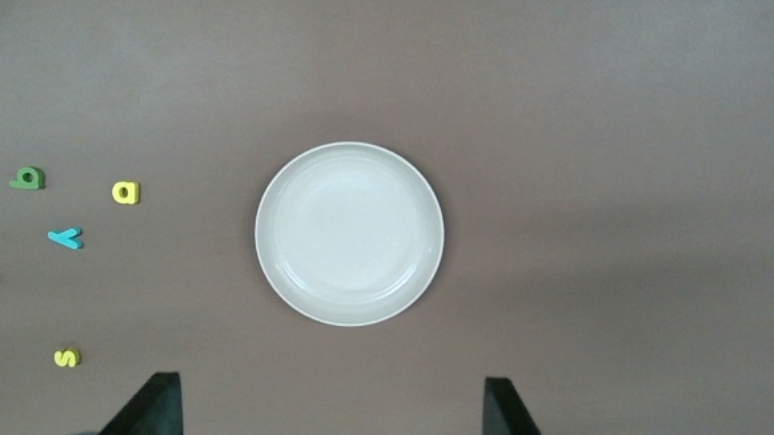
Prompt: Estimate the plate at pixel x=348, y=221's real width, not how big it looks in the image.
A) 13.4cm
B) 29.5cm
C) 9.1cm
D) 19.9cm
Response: D

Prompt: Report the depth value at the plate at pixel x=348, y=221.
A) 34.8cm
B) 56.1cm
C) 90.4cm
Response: B

